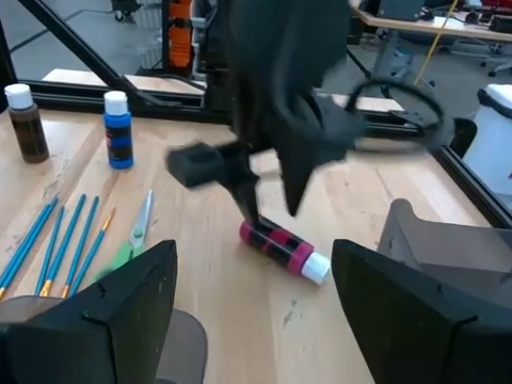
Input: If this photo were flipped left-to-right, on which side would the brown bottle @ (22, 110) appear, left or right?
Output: Right.
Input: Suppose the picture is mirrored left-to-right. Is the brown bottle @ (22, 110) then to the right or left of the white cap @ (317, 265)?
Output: Right.
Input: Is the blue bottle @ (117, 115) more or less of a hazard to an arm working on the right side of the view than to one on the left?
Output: Less.
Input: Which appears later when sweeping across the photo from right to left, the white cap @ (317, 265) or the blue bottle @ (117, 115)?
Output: The blue bottle.
